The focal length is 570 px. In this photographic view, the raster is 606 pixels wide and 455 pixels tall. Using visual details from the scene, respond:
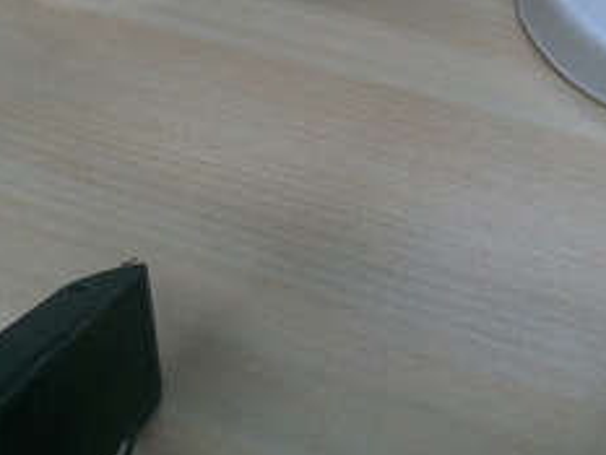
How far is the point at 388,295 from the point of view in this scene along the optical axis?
10.3 centimetres

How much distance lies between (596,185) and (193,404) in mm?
88

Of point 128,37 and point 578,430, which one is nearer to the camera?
point 578,430

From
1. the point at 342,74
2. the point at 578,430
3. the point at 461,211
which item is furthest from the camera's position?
the point at 342,74

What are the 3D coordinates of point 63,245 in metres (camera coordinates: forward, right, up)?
(0.116, -0.046, -0.004)

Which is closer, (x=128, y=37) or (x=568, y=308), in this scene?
(x=568, y=308)

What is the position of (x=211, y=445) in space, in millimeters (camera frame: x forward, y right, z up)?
(94, -15, -36)

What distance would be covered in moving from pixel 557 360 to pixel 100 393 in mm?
72

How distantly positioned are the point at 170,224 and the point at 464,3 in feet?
0.291

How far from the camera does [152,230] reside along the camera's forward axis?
0.116m

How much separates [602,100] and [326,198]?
0.065m

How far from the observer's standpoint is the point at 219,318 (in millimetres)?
105

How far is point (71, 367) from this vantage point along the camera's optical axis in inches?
2.55

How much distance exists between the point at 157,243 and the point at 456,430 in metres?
0.066

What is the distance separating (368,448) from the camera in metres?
0.090

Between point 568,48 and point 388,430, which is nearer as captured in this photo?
point 388,430

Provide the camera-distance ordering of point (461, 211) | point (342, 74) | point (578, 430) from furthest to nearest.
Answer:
point (342, 74) > point (461, 211) > point (578, 430)

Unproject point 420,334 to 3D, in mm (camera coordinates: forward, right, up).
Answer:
(98, 21, -19)

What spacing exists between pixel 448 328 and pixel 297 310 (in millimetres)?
27

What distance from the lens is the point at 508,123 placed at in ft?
0.391

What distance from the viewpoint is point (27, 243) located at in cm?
11.7

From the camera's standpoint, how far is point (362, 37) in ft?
0.445

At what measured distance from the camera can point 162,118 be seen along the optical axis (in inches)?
5.09
